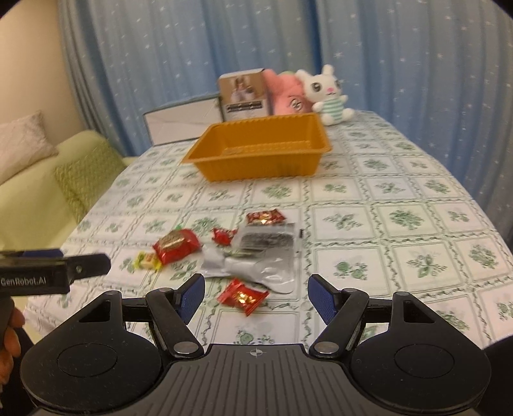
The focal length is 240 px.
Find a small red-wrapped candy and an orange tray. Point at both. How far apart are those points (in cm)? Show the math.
Small red-wrapped candy: pixel (264, 217), depth ≈ 32.9 cm
Orange tray: pixel (244, 158), depth ≈ 40.6 cm
Difference across the image ≈ 10.8 cm
Depth difference = 40.6 - 32.9 = 7.7 cm
Total distance = sqrt(difference across the image^2 + depth difference^2) = sqrt(10.8^2 + 7.7^2) = 13.3 cm
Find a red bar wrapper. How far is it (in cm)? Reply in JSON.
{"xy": [244, 298], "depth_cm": 23.2}
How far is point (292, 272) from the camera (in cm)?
26.2
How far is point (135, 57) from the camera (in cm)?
94.7
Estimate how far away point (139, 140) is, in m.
1.317
